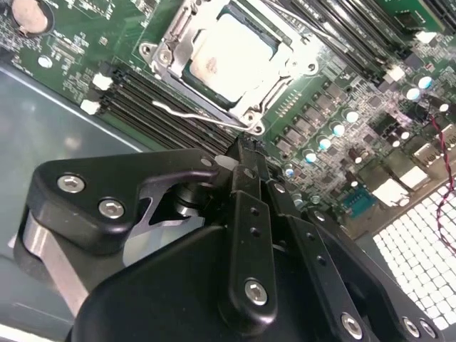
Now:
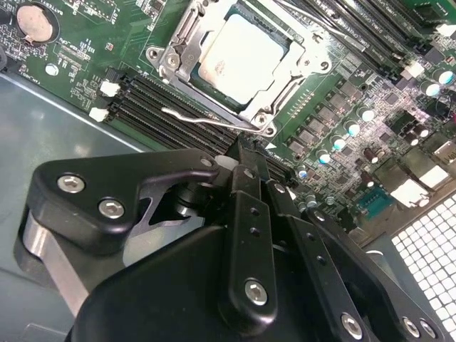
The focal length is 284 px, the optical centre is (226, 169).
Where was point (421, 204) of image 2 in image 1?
[401, 204]
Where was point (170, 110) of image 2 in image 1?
[161, 104]
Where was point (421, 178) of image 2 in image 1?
[401, 178]
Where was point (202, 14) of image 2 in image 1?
[195, 13]
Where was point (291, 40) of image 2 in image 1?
[279, 42]
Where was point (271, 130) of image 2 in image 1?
[259, 129]
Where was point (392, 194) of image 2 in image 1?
[374, 193]
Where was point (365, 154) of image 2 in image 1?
[349, 155]
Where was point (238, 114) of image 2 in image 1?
[227, 111]
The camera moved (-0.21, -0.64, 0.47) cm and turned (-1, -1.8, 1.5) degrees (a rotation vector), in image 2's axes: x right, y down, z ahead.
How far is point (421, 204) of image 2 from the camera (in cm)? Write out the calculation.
In image 1: (401, 204)
Lens distortion: small
Corrected for the turn = (401, 204) rotated by (1, 1.8, -1.5) degrees = (414, 195)
Disparity in y = 195 - 204 = -9 px, too small to triangulate
Estimated depth ~ 20.0 cm
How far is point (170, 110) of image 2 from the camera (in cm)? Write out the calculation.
In image 1: (161, 104)
Lens distortion: small
Corrected for the turn = (161, 104) rotated by (1, 1.8, -1.5) degrees = (168, 101)
Disparity in y = 101 - 110 = -9 px, too small to triangulate
Estimated depth ~ 19.7 cm
